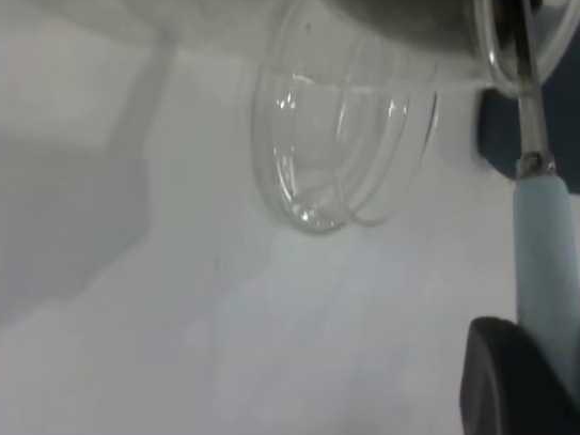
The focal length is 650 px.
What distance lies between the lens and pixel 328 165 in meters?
0.243

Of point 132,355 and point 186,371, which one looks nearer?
point 132,355

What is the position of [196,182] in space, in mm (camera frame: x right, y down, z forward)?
(-27, -10, 188)

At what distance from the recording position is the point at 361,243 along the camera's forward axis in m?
0.285

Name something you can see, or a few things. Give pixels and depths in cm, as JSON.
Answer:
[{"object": "blue spoon", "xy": [543, 252], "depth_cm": 11.4}]

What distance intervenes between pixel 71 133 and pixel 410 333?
26.3 centimetres

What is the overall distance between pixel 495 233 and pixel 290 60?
0.291m

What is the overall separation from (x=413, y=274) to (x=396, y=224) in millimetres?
46

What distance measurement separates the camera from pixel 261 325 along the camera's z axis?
0.238m

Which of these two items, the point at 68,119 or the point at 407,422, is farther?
the point at 407,422

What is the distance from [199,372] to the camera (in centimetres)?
21.4

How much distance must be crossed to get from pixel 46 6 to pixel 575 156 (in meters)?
0.272

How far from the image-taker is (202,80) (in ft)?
0.586

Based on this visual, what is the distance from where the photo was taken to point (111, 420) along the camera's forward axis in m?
0.187

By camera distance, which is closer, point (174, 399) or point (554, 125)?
point (174, 399)

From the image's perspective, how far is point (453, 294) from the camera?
1.357 feet

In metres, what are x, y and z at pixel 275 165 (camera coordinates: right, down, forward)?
(-0.005, -0.017, 0.216)

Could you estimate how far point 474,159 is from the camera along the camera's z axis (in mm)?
373
